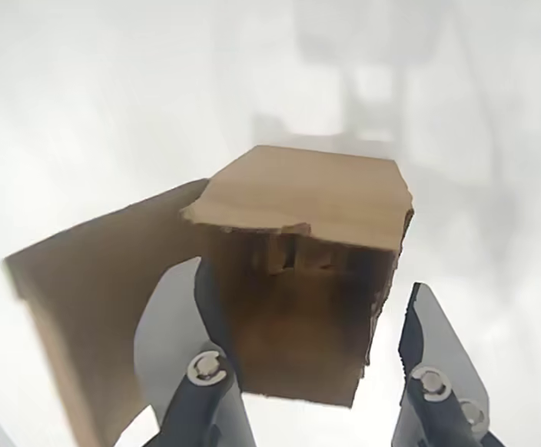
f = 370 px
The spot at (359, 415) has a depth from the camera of 27.2 cm.
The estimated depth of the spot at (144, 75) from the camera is 21.7 cm.
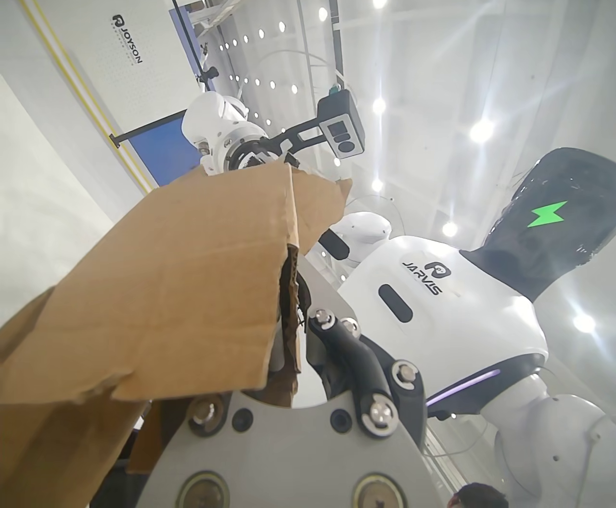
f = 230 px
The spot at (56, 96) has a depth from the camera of 171.9 cm.
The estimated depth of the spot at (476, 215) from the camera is 387.1 cm.
